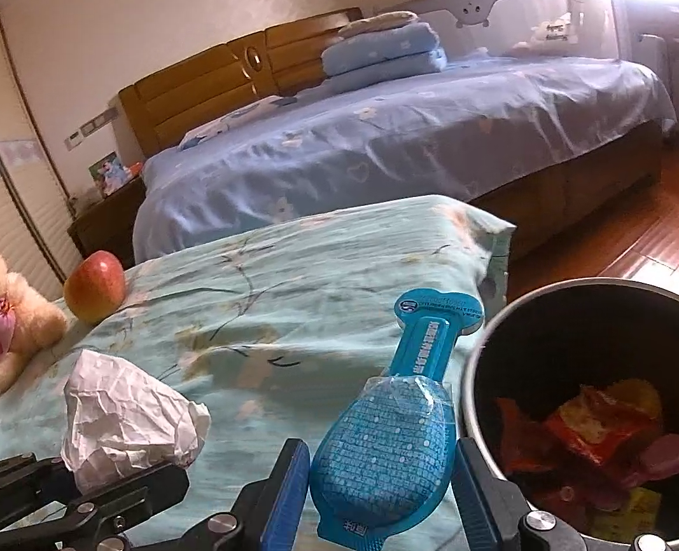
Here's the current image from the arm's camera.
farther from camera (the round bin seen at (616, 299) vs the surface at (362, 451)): The round bin seen at (616, 299)
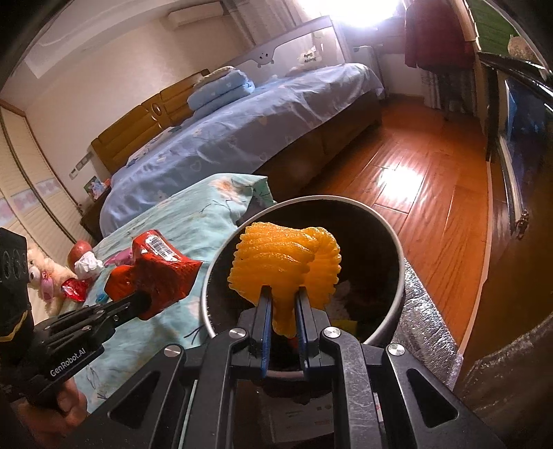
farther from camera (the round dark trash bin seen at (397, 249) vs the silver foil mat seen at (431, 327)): The silver foil mat
